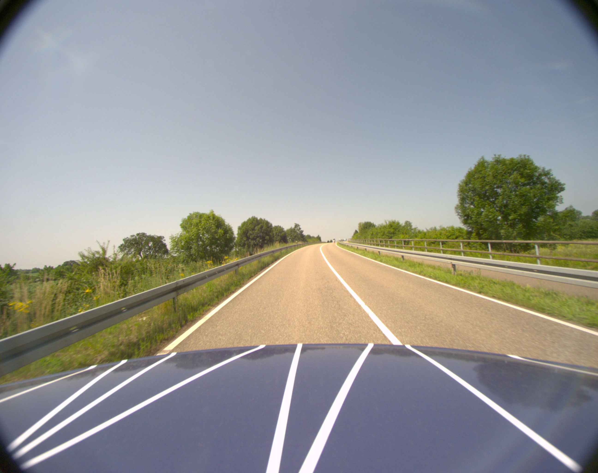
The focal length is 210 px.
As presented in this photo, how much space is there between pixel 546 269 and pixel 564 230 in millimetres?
5268

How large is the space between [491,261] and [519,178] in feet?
18.1

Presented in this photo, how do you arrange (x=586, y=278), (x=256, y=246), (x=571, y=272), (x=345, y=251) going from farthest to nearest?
(x=256, y=246), (x=345, y=251), (x=571, y=272), (x=586, y=278)

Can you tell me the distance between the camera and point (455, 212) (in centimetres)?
1509

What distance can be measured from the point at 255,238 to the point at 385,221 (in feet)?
63.1

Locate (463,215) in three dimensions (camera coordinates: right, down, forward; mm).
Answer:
(10713, -1538, 13801)

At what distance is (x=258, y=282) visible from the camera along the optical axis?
826 cm

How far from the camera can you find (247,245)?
29911mm

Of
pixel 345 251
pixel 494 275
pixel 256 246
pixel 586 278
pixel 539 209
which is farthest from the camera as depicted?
pixel 256 246

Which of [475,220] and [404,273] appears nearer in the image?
[404,273]

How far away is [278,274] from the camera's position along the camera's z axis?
9.78 metres

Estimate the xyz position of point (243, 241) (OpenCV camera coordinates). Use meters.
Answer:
(-8.07, 0.40, 29.74)

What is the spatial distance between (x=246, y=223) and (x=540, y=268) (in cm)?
2989

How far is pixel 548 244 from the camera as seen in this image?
1149 cm

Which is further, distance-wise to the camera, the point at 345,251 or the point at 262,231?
the point at 262,231

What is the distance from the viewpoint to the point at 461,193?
1365 centimetres

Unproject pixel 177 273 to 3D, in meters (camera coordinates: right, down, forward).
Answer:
(-4.75, 1.34, 8.16)

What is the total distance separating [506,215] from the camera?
37.8ft

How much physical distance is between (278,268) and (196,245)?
6798 mm

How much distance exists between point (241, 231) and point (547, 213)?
29628mm

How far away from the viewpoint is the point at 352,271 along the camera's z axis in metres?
11.0

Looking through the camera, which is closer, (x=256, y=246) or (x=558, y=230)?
(x=558, y=230)

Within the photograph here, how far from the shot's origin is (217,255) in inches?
637
